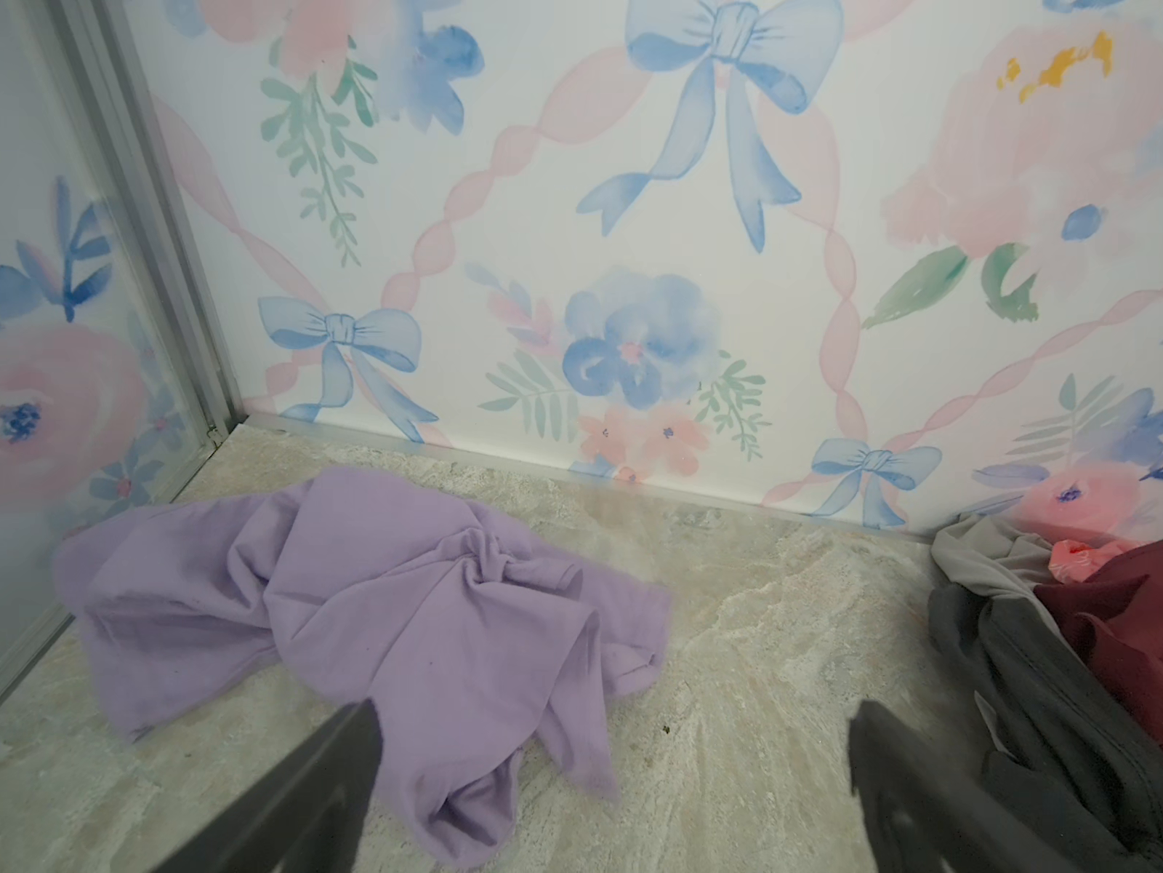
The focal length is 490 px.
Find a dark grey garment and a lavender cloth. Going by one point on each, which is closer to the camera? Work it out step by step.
Dark grey garment: at (1091, 783), depth ≈ 30.6 cm
Lavender cloth: at (359, 577), depth ≈ 34.4 cm
Compare the depths: 30.6 < 34.4
Answer: dark grey garment
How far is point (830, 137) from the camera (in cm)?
36.1
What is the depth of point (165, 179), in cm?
36.8
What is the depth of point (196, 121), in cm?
35.5
